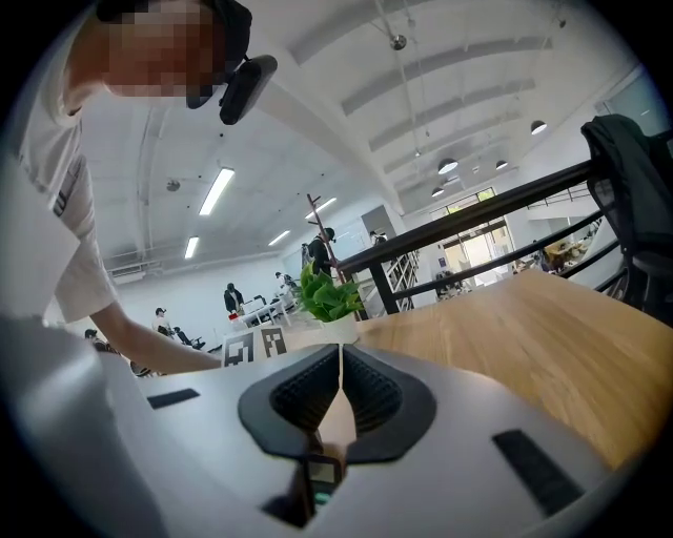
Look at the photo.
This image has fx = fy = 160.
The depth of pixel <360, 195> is 5.56 metres.
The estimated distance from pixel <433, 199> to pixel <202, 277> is 9.87 metres.
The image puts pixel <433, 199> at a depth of 6.16 metres.
